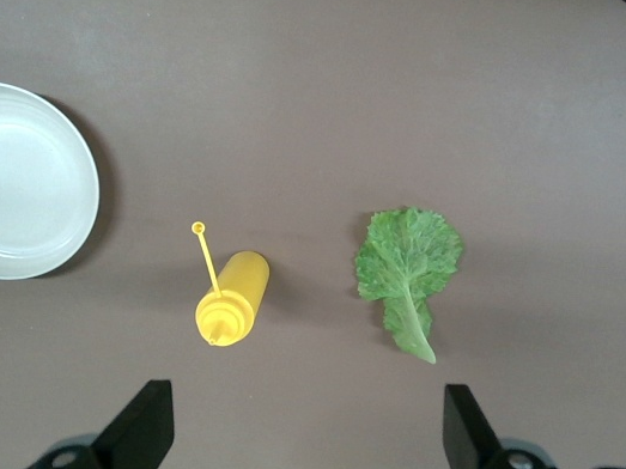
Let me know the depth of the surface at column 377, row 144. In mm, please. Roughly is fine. 493 millimetres
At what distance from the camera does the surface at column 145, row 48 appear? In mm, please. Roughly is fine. 476 millimetres
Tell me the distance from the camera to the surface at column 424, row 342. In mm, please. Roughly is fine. 495 millimetres
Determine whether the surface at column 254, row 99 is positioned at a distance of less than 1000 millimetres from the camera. Yes
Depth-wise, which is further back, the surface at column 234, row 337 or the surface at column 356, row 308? The surface at column 356, row 308
